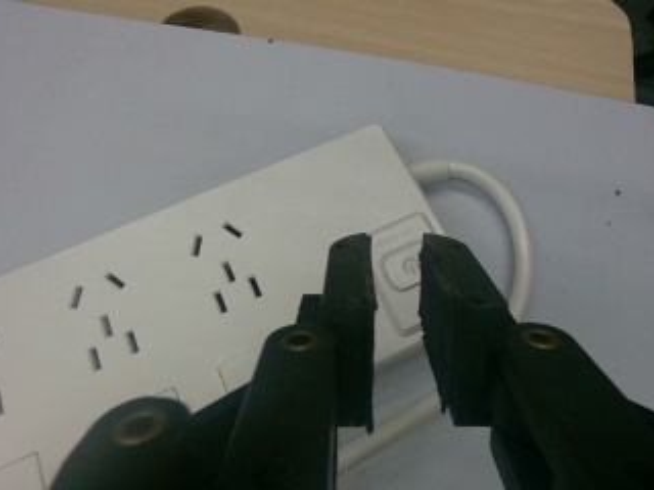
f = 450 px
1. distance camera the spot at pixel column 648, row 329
16.7 cm
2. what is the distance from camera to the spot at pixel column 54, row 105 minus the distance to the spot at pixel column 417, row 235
6.3 cm
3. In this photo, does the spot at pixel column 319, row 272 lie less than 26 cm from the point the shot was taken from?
Yes
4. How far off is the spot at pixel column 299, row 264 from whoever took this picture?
15.8 cm
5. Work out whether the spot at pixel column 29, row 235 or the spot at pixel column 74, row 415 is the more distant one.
The spot at pixel column 29, row 235
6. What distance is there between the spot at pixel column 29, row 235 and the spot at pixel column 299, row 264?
12.3 cm
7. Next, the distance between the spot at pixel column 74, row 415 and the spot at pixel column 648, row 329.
20.9 cm
